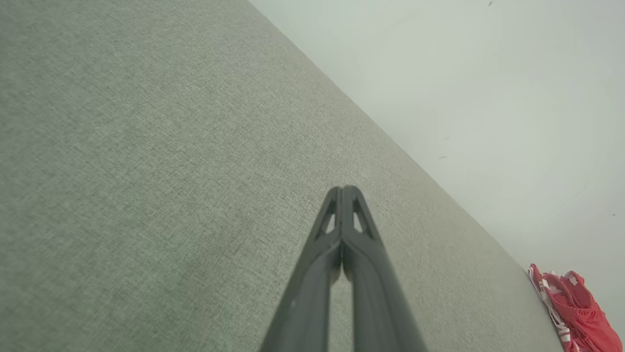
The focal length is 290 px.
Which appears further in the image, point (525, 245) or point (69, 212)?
point (525, 245)

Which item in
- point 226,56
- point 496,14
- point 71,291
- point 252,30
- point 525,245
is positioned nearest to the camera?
point 71,291

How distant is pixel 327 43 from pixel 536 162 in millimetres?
520

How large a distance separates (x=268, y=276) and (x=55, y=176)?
11.6cm

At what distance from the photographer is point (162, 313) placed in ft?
0.45

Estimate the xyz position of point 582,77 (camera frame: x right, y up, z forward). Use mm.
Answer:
(512, 189, 501)

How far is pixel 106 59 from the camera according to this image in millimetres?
197

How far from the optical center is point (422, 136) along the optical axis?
63.4cm

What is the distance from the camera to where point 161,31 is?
24.6 cm

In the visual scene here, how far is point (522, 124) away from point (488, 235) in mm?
256

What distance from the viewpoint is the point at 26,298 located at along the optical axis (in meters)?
0.11

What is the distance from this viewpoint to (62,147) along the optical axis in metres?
0.15

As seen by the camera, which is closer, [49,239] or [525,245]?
[49,239]

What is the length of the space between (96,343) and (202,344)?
0.04 meters

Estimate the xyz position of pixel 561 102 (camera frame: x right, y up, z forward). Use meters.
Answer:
(0.493, 0.148, 0.530)

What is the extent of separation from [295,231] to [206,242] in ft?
0.20

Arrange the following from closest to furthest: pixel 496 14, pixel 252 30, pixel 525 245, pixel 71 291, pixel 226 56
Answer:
pixel 71 291 < pixel 226 56 < pixel 252 30 < pixel 496 14 < pixel 525 245

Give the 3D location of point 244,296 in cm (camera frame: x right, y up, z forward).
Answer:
(-3.8, -6.7, 16.3)

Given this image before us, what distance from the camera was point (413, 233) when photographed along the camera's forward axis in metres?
0.30

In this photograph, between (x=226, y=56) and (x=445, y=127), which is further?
(x=445, y=127)

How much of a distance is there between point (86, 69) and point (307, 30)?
47.0 cm

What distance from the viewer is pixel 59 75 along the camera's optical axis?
6.74 inches

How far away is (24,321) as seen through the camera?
0.362ft
